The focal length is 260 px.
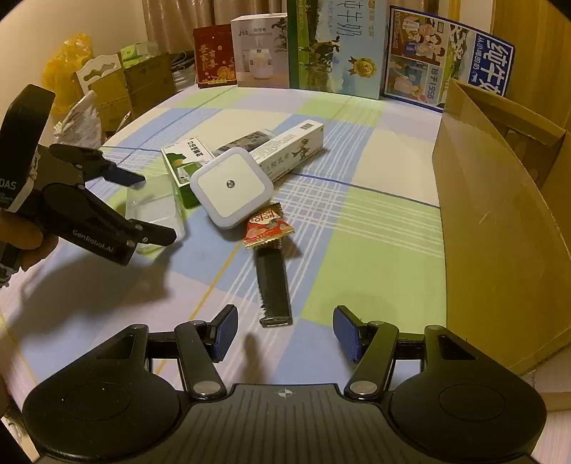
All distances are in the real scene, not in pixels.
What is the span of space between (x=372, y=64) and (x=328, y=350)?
541 millimetres

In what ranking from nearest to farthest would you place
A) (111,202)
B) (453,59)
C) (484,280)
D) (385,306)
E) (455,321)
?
1. (484,280)
2. (455,321)
3. (385,306)
4. (111,202)
5. (453,59)

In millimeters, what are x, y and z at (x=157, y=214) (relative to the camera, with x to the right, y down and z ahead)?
(-130, -33, 250)

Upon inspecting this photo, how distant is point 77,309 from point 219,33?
25.05 inches

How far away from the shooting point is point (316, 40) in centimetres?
43.1

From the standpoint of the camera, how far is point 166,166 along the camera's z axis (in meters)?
0.315

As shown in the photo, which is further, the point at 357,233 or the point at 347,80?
the point at 347,80

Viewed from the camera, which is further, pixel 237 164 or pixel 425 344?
pixel 237 164

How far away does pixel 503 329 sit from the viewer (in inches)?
3.76

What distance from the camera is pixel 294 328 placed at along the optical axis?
0.188 metres

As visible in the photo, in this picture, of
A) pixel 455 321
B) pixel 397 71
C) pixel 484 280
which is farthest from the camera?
pixel 397 71

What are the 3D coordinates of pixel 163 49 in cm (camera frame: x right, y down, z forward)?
(-86.2, -141.6, 137.7)

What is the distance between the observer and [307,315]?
19.5 centimetres

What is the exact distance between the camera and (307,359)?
0.172m

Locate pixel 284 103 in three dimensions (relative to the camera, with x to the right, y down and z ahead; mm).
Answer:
(0, -285, 477)

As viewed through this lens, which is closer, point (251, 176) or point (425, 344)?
point (425, 344)

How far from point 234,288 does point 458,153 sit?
24.7 cm

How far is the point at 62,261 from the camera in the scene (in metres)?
0.236

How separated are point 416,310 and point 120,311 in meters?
0.248

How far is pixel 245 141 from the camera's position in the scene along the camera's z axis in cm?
32.8

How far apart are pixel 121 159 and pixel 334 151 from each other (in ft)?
1.148

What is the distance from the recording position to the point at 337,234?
24.9cm

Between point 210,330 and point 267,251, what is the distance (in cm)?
13.3
